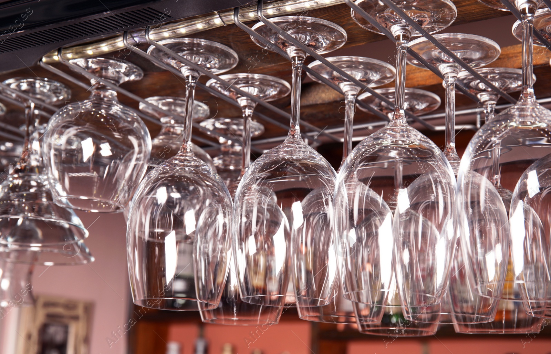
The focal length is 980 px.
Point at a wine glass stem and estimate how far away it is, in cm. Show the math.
Pixel: (450, 121)
Endpoints: (449, 73), (455, 173)
Size in pixels = √((455 − 449)² + (173 − 73)²) = 100 px
Actual size ≈ 8.2 cm
Depth = focal length × actual size ÷ size in pixels = 980 × 8.2 ÷ 100 = 80.4 cm
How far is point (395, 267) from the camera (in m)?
0.645
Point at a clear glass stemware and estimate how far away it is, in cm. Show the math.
Pixel: (288, 197)
Endpoints: (279, 305), (303, 18)
Size in pixels = √((303 − 279)² + (305 − 18)²) = 288 px
Actual size ≈ 20.4 cm
Depth = focal length × actual size ÷ size in pixels = 980 × 20.4 ÷ 288 = 69.4 cm
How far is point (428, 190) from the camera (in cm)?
64.5
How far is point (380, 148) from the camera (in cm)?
65.8
